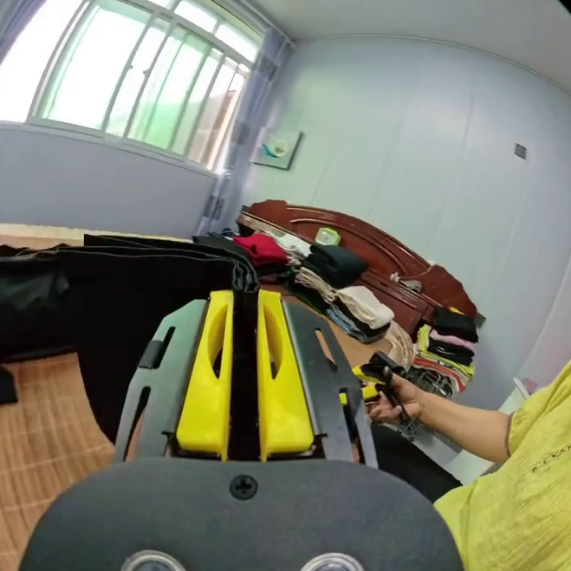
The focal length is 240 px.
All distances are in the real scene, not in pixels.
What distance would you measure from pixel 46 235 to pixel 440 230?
2.420m

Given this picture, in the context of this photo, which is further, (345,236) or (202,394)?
(345,236)

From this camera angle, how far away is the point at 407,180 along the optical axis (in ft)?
5.704

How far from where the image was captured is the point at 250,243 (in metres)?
1.398

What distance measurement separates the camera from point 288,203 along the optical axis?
2356 mm

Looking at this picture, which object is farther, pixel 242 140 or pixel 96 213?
pixel 242 140

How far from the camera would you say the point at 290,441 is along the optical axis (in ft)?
0.200

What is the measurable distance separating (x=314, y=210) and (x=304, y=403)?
220.2 centimetres

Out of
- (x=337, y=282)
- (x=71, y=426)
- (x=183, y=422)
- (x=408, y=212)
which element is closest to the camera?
(x=183, y=422)

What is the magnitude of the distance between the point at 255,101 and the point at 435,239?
239.3 centimetres

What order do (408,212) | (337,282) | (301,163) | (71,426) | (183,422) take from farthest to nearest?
(301,163) → (408,212) → (337,282) → (71,426) → (183,422)

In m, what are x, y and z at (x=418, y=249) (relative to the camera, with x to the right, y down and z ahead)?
(0.999, -0.268, 1.714)

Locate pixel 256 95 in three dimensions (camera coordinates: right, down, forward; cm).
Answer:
(-24.8, -222.1, 237.4)

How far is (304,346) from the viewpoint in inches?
3.62

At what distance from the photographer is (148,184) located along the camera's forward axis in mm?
1898

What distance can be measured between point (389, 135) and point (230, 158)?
5.485 feet

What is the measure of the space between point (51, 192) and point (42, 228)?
29.94 inches

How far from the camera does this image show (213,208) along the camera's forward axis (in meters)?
2.512

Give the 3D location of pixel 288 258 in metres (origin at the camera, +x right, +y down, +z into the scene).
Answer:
(0.024, -0.165, 1.513)

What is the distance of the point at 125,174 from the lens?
5.494ft

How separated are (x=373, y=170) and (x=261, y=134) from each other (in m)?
1.408

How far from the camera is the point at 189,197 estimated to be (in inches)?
90.94

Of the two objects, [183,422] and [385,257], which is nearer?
[183,422]
